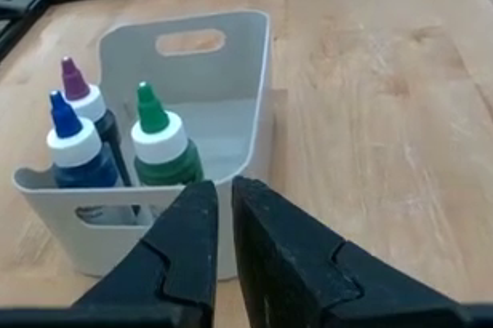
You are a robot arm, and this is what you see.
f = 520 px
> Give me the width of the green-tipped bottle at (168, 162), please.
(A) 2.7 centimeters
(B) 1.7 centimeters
(A)
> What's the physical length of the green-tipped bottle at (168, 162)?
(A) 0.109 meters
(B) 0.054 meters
(B)
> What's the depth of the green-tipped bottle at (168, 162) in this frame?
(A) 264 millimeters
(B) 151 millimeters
(A)
